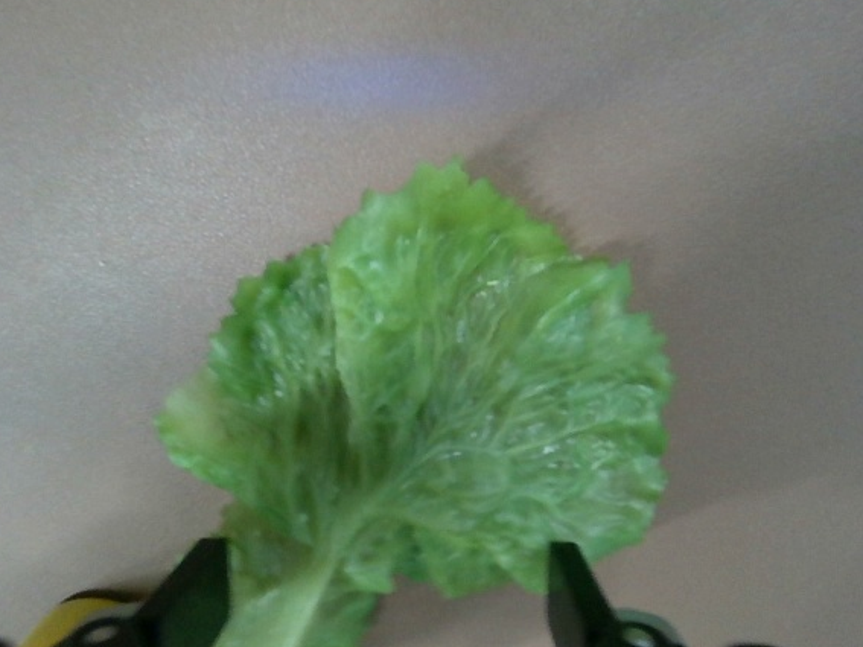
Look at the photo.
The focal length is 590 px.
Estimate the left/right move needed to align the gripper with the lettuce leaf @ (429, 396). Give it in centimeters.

Right 1.0 centimeters.

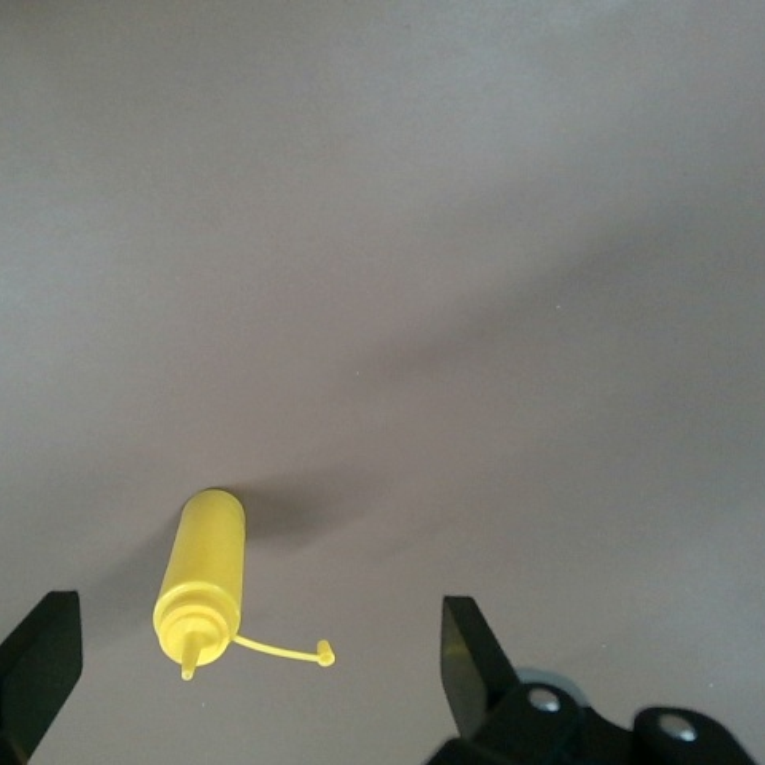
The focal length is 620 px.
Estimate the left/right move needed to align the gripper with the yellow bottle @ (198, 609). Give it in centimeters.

Left 4.5 centimeters.

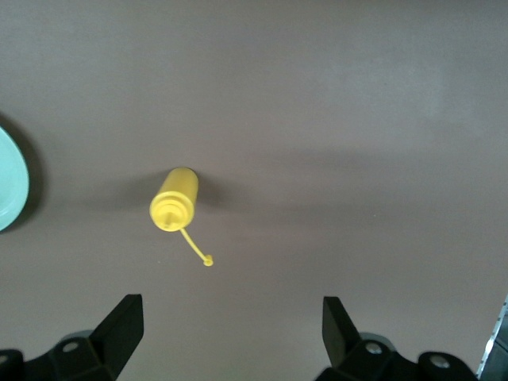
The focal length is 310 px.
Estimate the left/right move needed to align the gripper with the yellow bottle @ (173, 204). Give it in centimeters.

Left 7.8 centimeters.

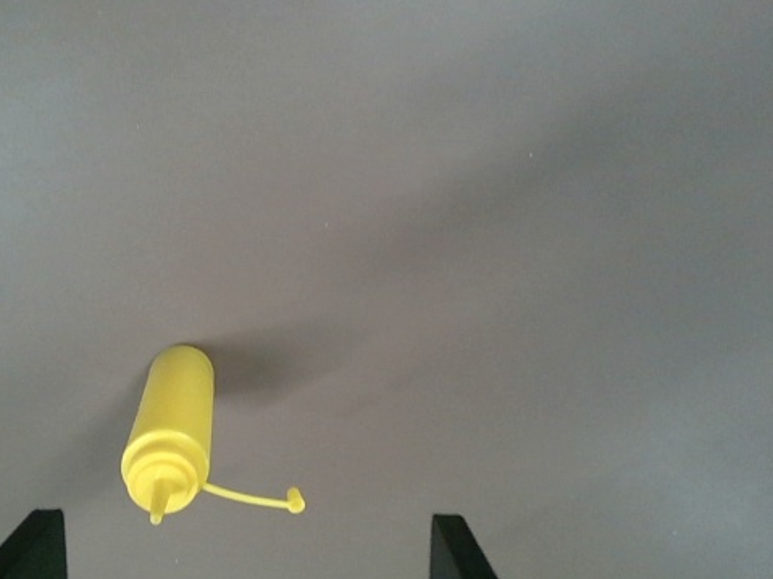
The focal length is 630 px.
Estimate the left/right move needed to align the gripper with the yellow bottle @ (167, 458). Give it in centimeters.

Left 5.5 centimeters.

